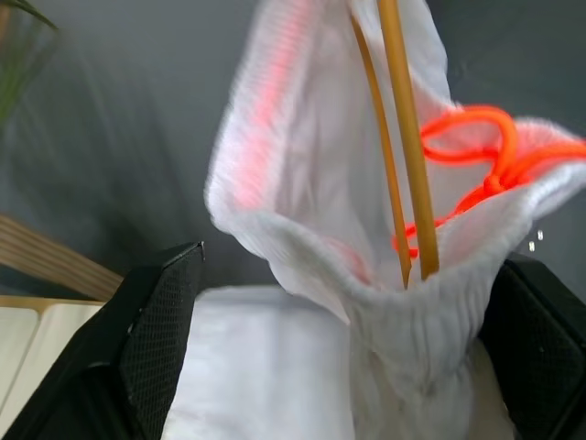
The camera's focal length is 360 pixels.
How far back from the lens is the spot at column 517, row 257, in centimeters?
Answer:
7.2 cm
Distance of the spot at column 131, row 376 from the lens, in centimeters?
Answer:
6.0 cm
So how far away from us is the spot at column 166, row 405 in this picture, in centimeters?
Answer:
7.3 cm
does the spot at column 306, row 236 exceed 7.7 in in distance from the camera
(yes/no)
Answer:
no
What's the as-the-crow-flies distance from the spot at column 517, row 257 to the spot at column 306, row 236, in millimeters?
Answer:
43 mm
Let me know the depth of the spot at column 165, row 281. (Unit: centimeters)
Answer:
7.5 cm
